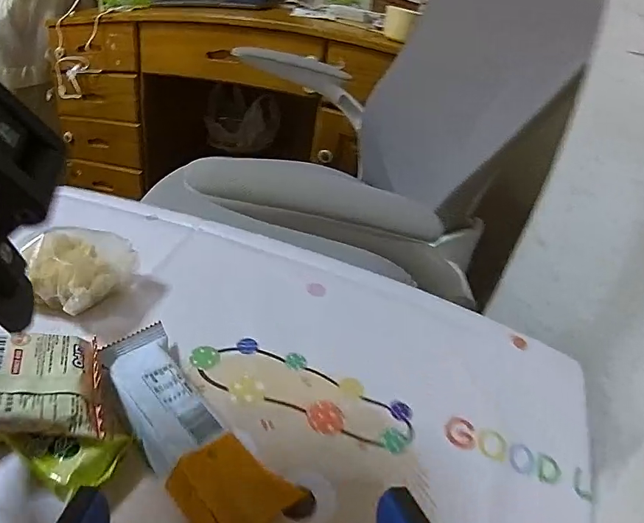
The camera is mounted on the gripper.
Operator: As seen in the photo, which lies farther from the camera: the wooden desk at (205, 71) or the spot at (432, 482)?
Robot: wooden desk at (205, 71)
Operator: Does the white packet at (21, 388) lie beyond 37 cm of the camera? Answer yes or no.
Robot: no
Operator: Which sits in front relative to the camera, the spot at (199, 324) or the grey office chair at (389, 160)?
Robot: spot at (199, 324)
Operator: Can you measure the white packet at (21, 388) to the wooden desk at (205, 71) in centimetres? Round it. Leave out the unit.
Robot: 102
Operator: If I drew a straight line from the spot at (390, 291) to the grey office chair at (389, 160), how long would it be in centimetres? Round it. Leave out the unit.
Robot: 41
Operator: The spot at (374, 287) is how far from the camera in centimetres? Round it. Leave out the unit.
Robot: 32
